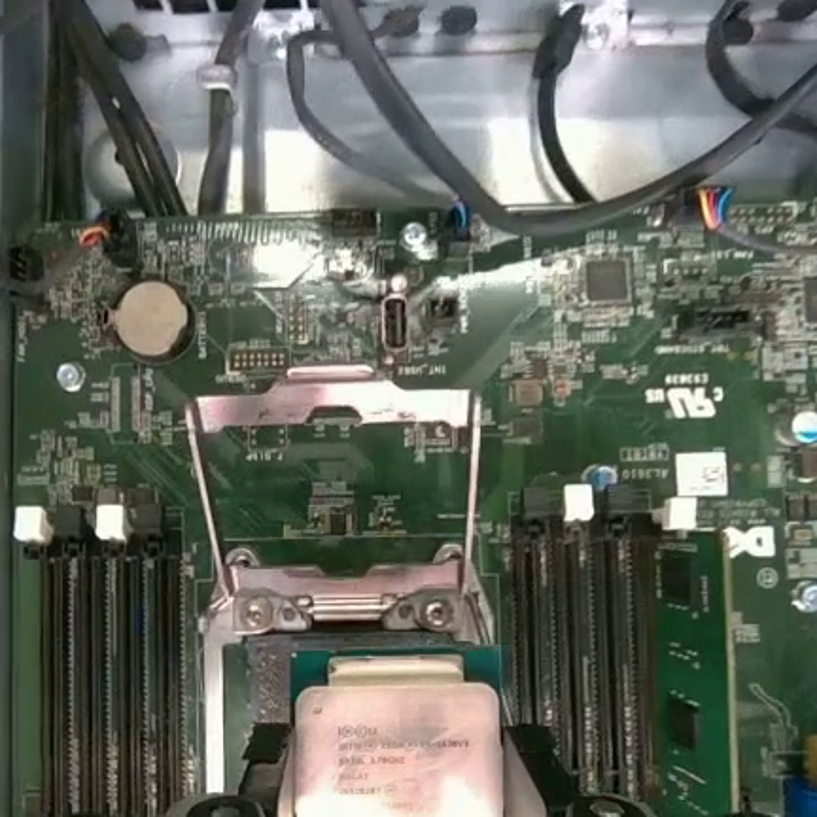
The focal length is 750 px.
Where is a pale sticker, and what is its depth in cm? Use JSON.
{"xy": [702, 471], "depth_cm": 19.7}
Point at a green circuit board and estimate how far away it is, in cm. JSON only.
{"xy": [638, 350], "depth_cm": 20.0}
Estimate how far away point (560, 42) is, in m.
0.208
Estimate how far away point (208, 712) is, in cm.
19.5
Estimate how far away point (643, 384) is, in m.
0.200
